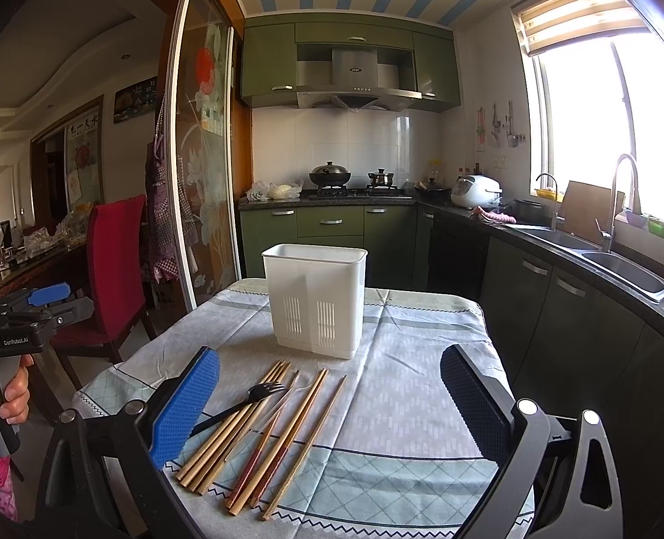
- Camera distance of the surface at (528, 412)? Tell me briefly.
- The surface at (528, 412) lies at roughly 5.8 centimeters from the camera.
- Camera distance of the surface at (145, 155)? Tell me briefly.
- The surface at (145, 155) lies at roughly 203.7 centimeters from the camera.
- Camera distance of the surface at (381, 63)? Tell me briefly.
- The surface at (381, 63) lies at roughly 194.6 centimeters from the camera.
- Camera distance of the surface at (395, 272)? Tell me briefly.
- The surface at (395, 272) lies at roughly 205.9 centimeters from the camera.
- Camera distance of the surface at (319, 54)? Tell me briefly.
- The surface at (319, 54) lies at roughly 175.3 centimeters from the camera.
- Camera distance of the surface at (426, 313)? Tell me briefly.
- The surface at (426, 313) lies at roughly 52.1 centimeters from the camera.
